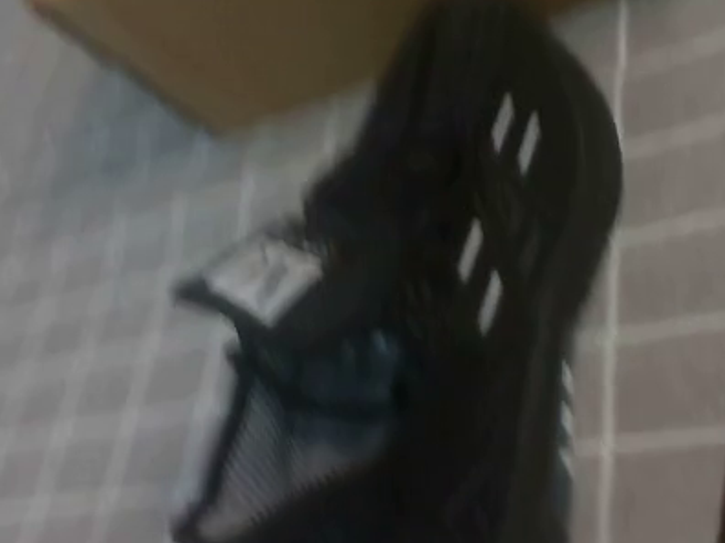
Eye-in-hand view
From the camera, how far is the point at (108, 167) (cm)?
63.2 centimetres
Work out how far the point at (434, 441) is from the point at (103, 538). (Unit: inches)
8.1 inches
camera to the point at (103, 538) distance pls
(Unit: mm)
475 millimetres
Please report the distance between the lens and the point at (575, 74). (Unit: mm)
408 millimetres
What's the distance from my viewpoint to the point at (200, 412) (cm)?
47.7 centimetres
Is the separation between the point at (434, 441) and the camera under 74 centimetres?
yep
